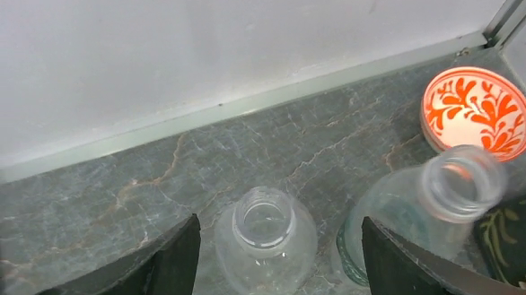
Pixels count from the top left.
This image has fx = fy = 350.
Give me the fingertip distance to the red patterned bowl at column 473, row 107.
Roughly 34.8 centimeters

